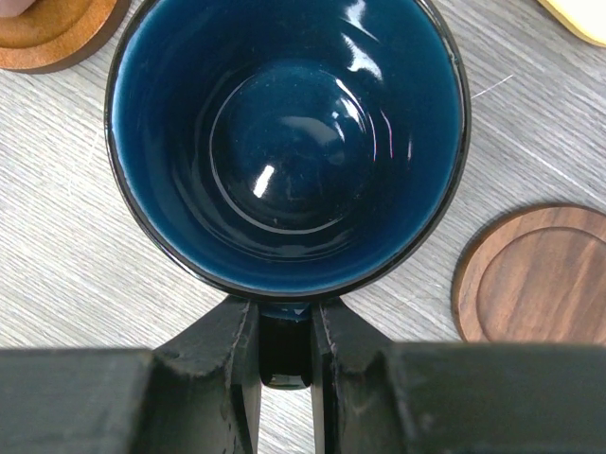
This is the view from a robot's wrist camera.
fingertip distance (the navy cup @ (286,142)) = 5 centimetres.
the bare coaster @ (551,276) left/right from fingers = 13 centimetres right.
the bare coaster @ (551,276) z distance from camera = 19 centimetres.
